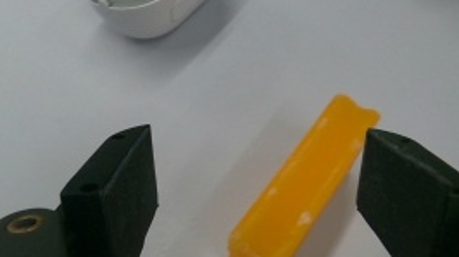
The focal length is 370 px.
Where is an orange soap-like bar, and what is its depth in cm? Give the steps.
Pixel: (276, 221)
Opposite edges: (276, 175), (324, 206)
Apparent size = √((324 − 276)² + (206 − 175)²) = 57 px
Actual size ≈ 2.7 cm
Depth = focal length × actual size / apparent size = 370 × 2.7 / 57 = 17.5 cm
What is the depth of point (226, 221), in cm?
23.5
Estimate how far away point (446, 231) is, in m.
0.078
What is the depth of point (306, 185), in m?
0.181
